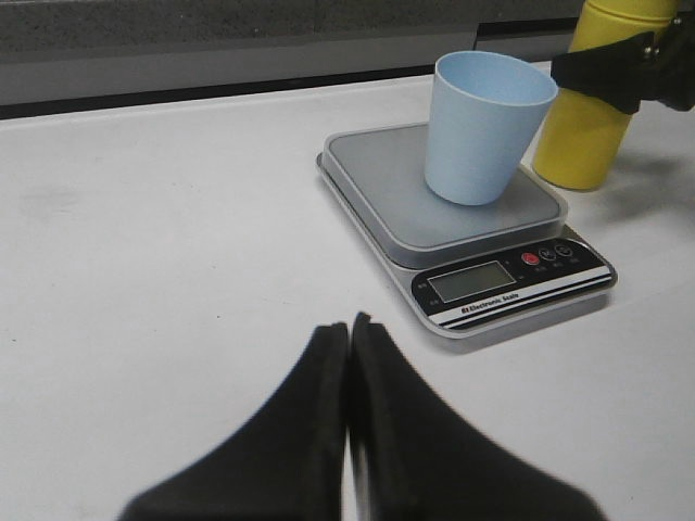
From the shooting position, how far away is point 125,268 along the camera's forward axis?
1.132 feet

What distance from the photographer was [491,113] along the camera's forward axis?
1.018 feet

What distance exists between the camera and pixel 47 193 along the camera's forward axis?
394mm

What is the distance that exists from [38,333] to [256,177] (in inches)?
7.75

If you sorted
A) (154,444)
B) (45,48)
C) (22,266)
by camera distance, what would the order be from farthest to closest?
(45,48), (22,266), (154,444)

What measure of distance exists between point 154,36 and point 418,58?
295 millimetres

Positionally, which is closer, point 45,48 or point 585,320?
point 585,320

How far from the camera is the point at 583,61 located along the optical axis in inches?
15.54

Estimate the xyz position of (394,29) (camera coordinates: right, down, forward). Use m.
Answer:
(0.050, -0.223, 0.578)

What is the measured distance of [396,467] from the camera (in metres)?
0.065

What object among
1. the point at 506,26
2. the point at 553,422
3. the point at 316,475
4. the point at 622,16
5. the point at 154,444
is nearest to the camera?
the point at 316,475

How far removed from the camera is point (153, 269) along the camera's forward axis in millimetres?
347

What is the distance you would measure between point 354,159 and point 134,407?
0.741 ft

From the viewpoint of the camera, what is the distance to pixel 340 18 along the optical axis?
1.743ft

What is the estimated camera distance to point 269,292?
1.123 ft

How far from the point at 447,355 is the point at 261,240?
15.2 centimetres

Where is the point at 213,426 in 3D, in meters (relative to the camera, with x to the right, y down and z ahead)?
(-0.068, 0.096, 0.270)

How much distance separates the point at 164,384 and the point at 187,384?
0.012m

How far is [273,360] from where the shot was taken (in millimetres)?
303

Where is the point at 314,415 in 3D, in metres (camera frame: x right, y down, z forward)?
(-0.005, 0.027, 0.080)

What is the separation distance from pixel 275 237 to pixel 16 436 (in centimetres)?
19.1

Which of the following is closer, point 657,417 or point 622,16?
point 657,417
